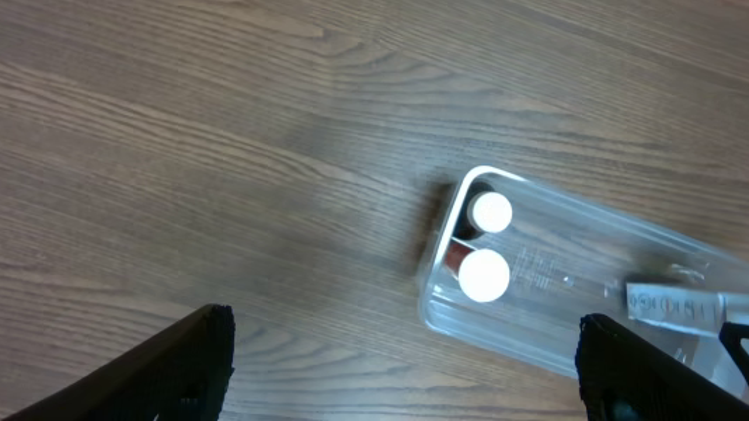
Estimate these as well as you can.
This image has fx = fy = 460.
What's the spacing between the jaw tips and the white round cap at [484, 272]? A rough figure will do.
around 21 cm

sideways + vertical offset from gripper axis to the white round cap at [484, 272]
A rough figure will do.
right 5 cm, then down 12 cm

